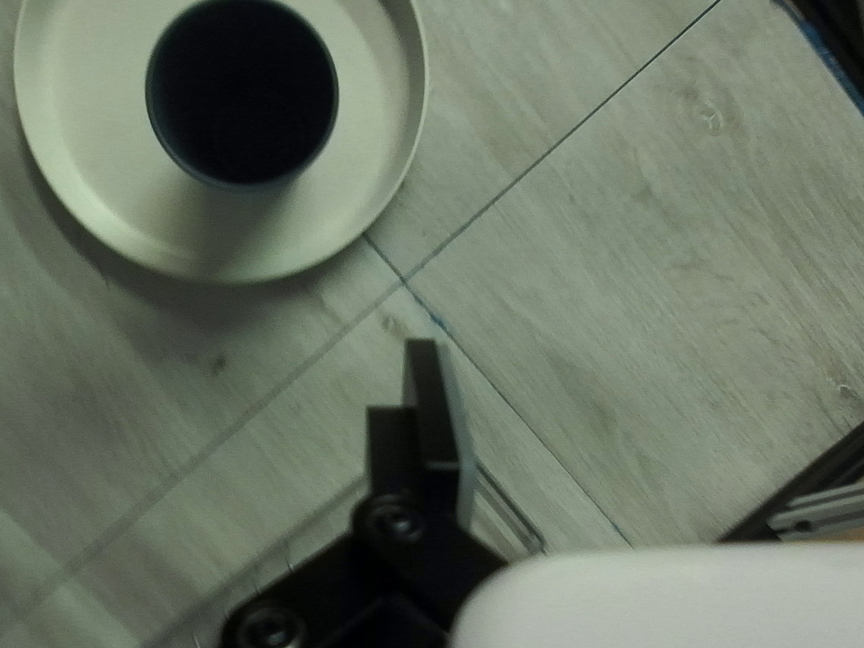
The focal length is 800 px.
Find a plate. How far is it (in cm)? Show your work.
Pixel: (210, 234)
Edges: (24, 131), (419, 131)
Size in the image = 419 - 24 = 395 px
Actual size ~ 24.7 cm
Depth = focal length * actual size / size in the image = 800 * 24.7 / 395 = 50.0 cm
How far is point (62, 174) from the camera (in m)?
0.501
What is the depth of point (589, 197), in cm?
53.5
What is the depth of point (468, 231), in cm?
53.4
